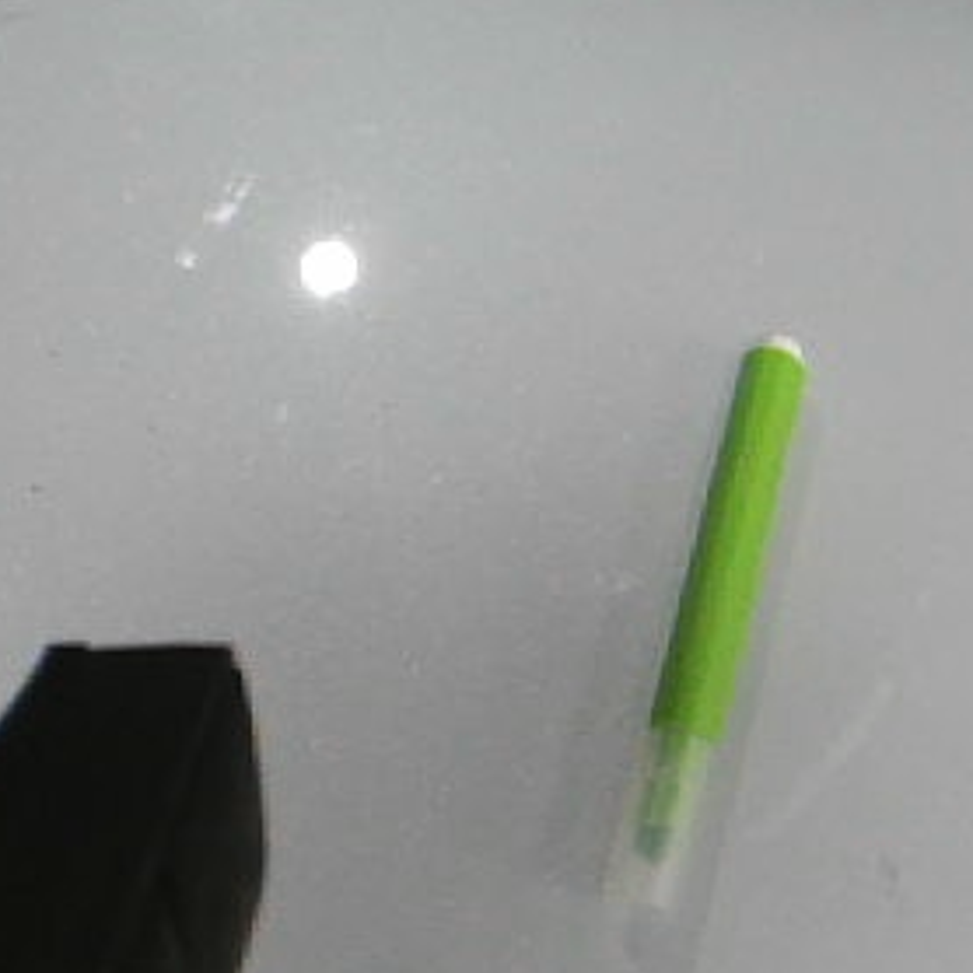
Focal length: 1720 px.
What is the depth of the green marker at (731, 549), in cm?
38.8
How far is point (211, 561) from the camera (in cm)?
40.0
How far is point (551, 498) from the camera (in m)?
0.404
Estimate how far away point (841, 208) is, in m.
0.439
